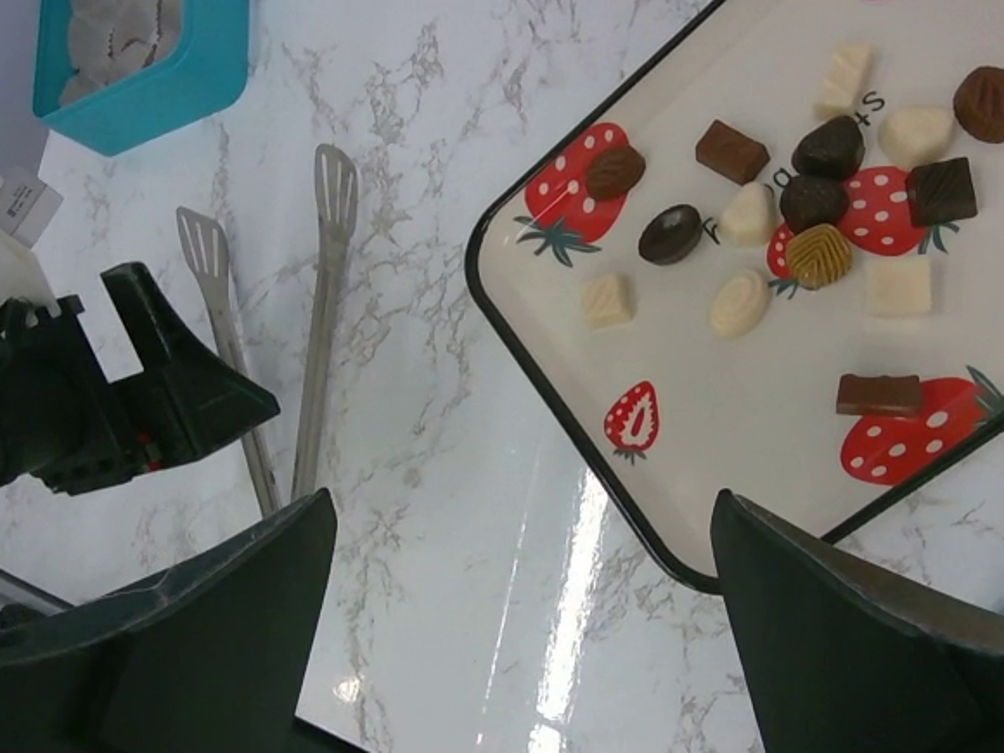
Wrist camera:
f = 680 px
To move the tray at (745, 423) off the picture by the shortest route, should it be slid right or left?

right

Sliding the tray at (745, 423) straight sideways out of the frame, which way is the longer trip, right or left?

left

